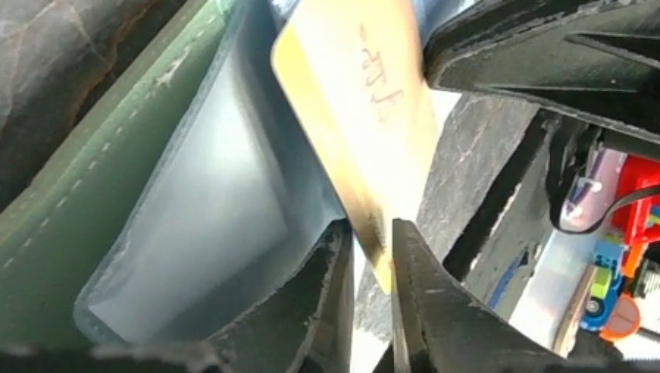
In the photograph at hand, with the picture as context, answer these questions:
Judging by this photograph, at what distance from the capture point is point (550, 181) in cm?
39.3

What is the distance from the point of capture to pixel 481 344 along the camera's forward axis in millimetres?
78

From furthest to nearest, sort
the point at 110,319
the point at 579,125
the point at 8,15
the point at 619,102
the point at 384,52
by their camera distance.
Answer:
the point at 579,125, the point at 619,102, the point at 384,52, the point at 110,319, the point at 8,15

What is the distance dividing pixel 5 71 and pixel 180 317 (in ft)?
0.179

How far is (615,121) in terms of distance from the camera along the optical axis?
0.575 ft

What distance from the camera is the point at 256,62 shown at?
0.112 m

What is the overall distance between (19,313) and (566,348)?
0.711m

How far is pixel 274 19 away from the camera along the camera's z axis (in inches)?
4.30

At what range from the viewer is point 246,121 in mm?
116

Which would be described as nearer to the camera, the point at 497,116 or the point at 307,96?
the point at 307,96

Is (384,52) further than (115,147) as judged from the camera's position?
Yes

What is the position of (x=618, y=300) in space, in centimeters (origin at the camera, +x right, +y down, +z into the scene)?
(40.8, 16.1, 87.6)

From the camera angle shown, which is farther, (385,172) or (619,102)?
(619,102)

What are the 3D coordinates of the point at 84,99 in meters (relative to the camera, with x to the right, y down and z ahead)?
(-0.034, -0.012, 0.092)

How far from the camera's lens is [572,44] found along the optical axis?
0.156m

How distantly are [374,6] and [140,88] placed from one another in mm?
55

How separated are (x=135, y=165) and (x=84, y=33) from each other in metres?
0.021

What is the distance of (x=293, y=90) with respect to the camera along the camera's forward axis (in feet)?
0.366

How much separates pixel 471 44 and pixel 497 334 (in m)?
0.090

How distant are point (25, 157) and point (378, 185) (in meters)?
0.081

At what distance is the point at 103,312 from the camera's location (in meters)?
0.104

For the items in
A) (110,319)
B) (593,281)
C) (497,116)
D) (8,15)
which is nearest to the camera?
(8,15)

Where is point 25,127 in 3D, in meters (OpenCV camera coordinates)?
(-0.040, -0.008, 0.086)
